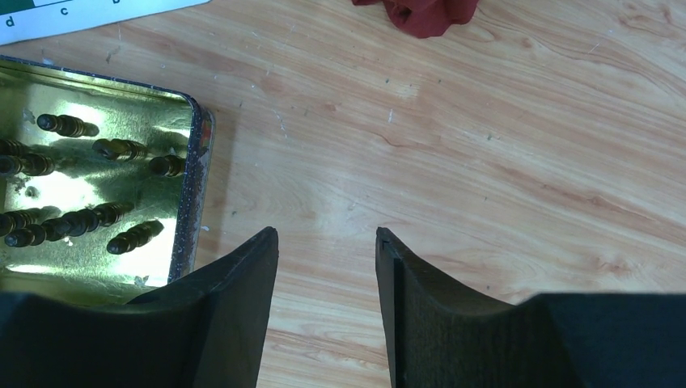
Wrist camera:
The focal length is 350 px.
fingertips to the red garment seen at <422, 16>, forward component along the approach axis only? approx. 7.5 in
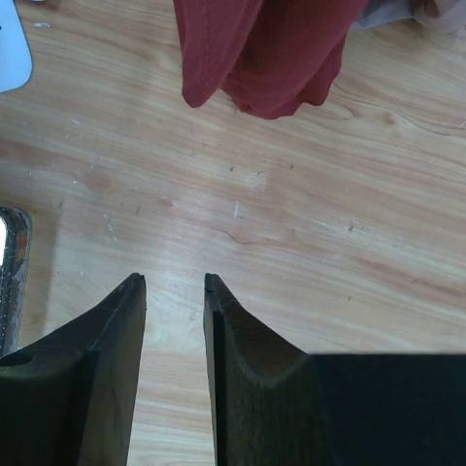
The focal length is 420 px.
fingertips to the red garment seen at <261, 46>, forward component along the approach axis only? approx. 3.3 in
